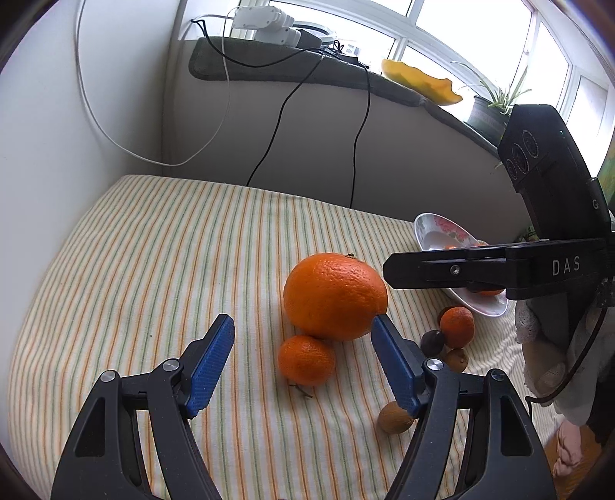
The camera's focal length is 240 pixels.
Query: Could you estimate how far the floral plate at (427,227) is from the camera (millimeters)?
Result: about 292 mm
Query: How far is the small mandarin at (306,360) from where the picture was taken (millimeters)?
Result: about 127 mm
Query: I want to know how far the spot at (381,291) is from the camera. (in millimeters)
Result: about 144 mm
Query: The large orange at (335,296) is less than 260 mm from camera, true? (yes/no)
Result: yes
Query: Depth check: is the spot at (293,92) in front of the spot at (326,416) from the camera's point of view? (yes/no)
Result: no
